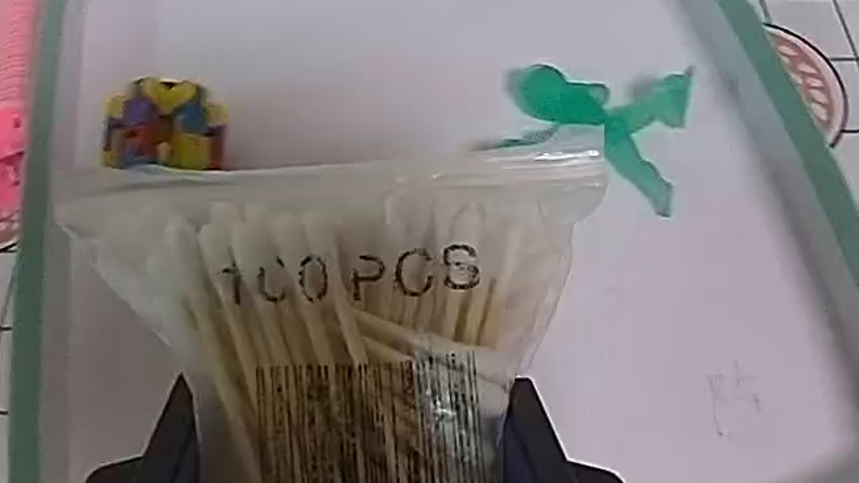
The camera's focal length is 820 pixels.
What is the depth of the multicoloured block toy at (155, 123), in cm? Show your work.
Real span ≈ 3.6 cm
Edges: (106, 122), (225, 125)
Apparent span = √((225 - 106)² + (125 - 122)²) = 119 px
Distance = focal length × real span / apparent span = 820 × 3.6 / 119 = 24.8 cm
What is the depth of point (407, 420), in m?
0.108
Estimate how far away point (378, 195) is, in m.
0.121
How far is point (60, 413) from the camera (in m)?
0.228
